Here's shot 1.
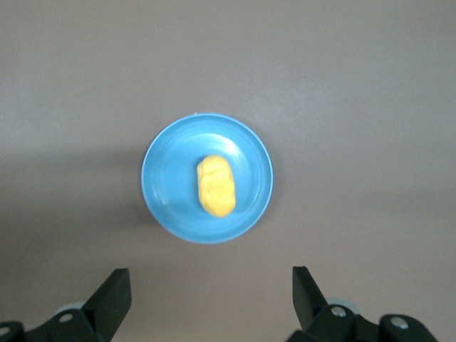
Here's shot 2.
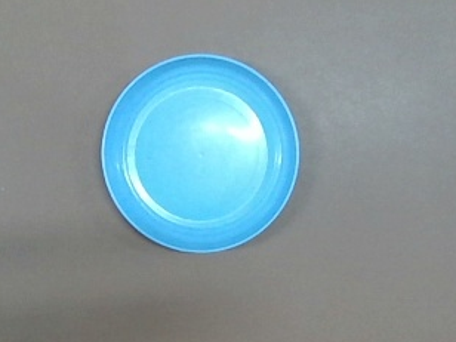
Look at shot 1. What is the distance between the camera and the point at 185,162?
approx. 0.426 m
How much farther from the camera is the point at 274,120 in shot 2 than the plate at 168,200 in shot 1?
0.150 m
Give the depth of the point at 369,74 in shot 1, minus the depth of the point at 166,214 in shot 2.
-0.168 m
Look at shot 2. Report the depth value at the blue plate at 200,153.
approx. 0.589 m
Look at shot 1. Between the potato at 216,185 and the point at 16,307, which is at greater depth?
the point at 16,307
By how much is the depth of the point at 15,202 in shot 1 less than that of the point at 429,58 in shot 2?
0.157 m
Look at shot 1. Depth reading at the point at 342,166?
approx. 0.439 m
